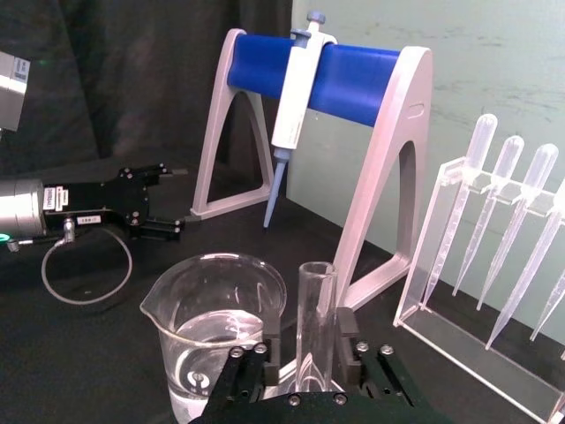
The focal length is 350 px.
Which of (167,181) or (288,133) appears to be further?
(167,181)

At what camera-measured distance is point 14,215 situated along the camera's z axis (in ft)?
1.027

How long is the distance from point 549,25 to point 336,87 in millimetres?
412

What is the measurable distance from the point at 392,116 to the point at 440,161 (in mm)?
462

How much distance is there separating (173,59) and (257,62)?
0.387 m

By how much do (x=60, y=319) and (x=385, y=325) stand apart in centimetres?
34.8

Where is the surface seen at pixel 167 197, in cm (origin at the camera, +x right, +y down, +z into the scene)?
(-20.2, -2.7, 61.1)

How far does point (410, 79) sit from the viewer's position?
0.289 meters

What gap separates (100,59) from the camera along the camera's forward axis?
0.664m

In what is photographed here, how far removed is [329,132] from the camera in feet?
2.908

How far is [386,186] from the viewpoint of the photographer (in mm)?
821

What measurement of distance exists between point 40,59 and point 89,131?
5.81 inches

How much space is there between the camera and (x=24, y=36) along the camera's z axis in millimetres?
582

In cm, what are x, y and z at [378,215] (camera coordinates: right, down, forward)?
(23.9, 0.9, 86.3)

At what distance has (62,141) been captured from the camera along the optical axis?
68.8 cm

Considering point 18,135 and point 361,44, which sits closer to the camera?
point 18,135

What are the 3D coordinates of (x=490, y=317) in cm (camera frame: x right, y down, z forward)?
(24.5, 12.4, 40.5)

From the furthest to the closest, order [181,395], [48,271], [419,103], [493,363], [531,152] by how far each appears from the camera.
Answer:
1. [531,152]
2. [48,271]
3. [493,363]
4. [419,103]
5. [181,395]

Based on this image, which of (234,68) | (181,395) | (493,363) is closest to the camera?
(181,395)

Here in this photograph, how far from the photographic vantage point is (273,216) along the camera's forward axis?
1.920 ft

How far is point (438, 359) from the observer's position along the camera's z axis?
1.143 feet

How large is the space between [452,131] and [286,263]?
0.437m

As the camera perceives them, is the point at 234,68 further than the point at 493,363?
Yes
